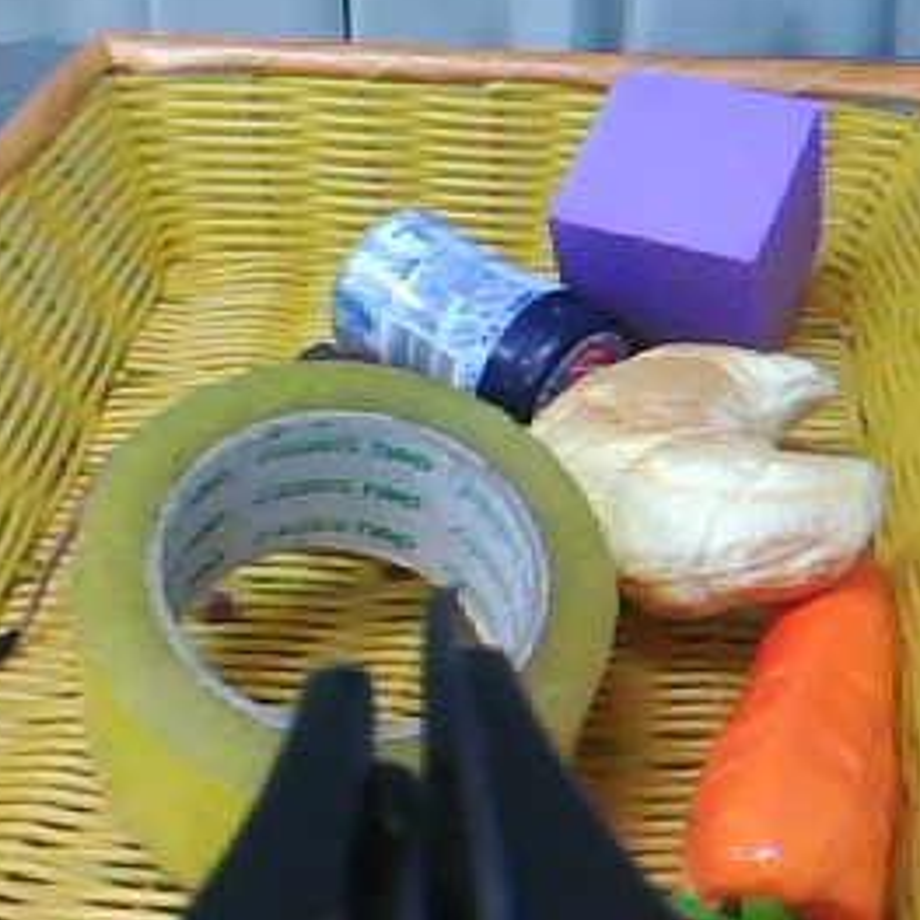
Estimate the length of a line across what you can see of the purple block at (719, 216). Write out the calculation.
Real size ≈ 7.8 cm
Edges: (565, 188), (820, 236)
Size in the image = √((820 - 565)² + (236 - 188)²) = 259 px
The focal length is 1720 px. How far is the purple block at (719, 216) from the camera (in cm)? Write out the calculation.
Depth = focal length · real size / size in the image = 1720 · 7.8 / 259 = 51.8 cm
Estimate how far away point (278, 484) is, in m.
0.389
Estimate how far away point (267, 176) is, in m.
0.566
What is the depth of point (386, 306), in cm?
48.6
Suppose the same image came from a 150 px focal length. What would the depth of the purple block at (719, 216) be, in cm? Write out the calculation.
Depth = focal length · real size / size in the image = 150 · 7.8 / 259 = 4.5 cm
